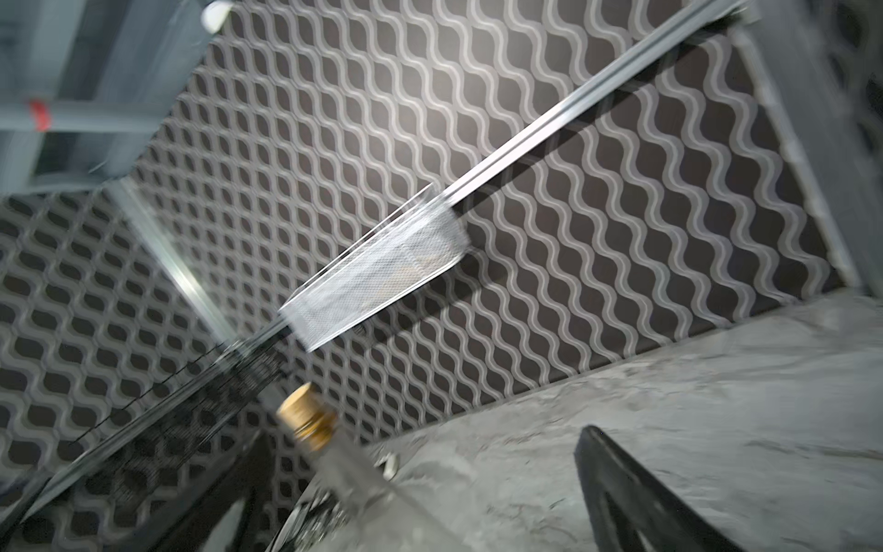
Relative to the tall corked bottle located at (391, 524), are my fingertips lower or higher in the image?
The fingertips are higher in the image.
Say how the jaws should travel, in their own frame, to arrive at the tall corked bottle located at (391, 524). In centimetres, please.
You'd move 2.6 cm to the left, 14.6 cm down and 5.1 cm forward.
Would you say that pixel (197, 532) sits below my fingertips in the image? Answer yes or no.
Yes.
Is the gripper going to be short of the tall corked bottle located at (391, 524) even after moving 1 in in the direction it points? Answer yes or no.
yes
